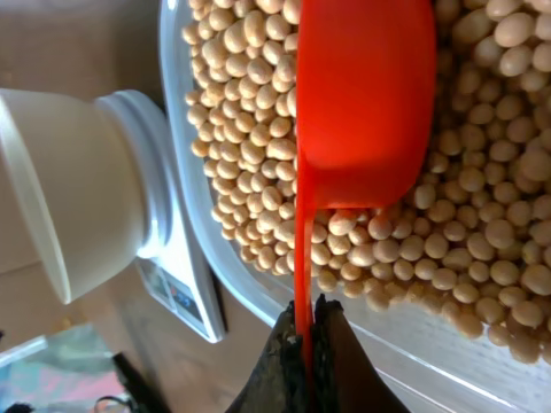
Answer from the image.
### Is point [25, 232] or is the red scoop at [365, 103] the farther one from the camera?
Point [25, 232] is the more distant one.

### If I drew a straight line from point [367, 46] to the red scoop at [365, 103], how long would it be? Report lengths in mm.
About 11 millimeters apart.

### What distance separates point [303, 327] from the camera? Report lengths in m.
Around 0.077 meters.

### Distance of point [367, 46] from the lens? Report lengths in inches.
It's about 2.9 inches away.

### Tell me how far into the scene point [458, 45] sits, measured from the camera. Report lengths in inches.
3.1 inches or so.

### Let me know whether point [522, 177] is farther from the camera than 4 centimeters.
Yes.

